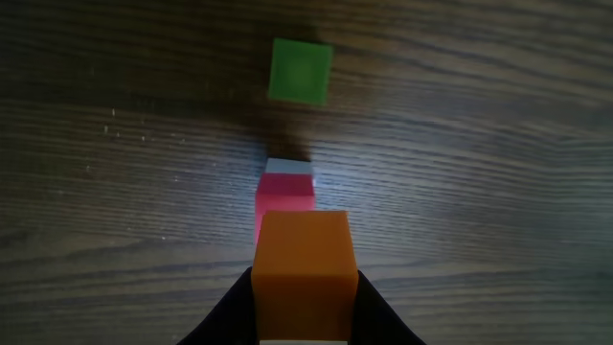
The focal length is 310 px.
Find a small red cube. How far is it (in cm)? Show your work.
Pixel: (285, 199)
Edges: (255, 200), (314, 201)
Size in pixels = √((314 − 255)² + (201 − 200)²) = 59 px
Real size ≈ 2.5 cm
Distance from the camera = focal length × real size ÷ size in pixels = 310 × 2.5 ÷ 59 = 13.1 cm
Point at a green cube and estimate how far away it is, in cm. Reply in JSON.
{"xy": [301, 70], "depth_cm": 13.8}
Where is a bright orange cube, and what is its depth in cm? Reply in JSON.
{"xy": [306, 259], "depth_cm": 8.3}
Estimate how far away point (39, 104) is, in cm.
16.4
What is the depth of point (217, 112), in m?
0.169
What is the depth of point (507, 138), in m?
0.178
